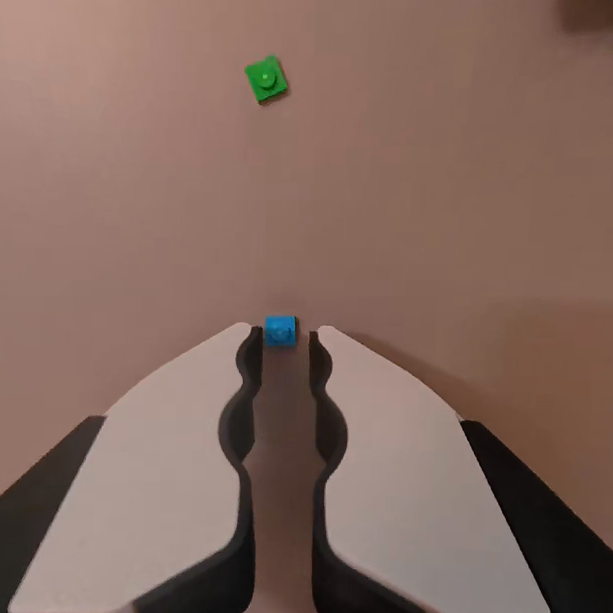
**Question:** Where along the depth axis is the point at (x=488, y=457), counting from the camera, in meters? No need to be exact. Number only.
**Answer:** 0.09

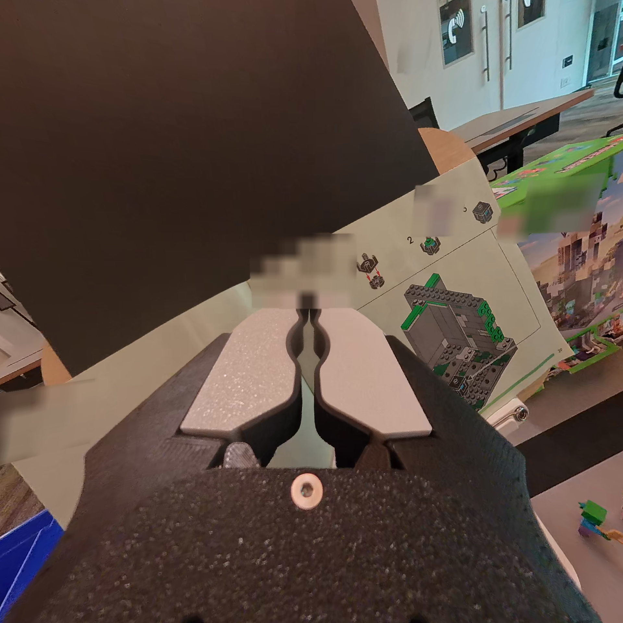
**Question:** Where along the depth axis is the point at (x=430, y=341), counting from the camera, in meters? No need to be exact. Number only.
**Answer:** 0.19

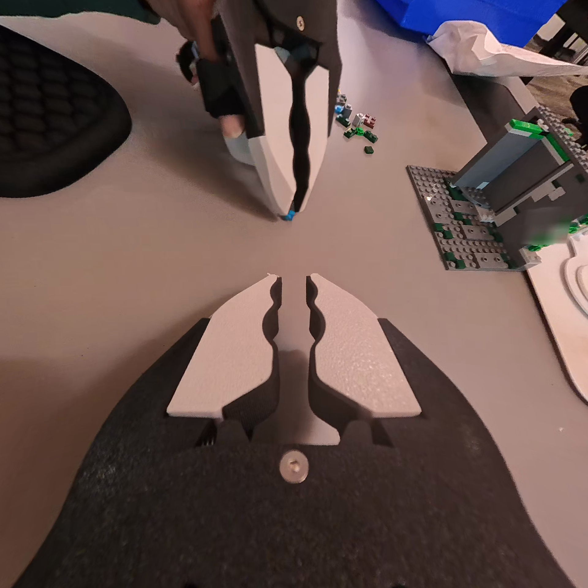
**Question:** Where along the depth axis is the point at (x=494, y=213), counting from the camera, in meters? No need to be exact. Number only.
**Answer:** 0.26

